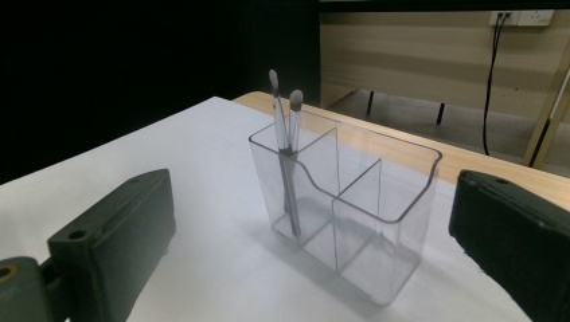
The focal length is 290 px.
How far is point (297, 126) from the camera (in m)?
0.192
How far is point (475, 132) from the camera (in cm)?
152.7
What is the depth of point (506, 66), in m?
1.095
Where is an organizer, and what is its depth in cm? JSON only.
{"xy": [348, 189], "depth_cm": 19.7}
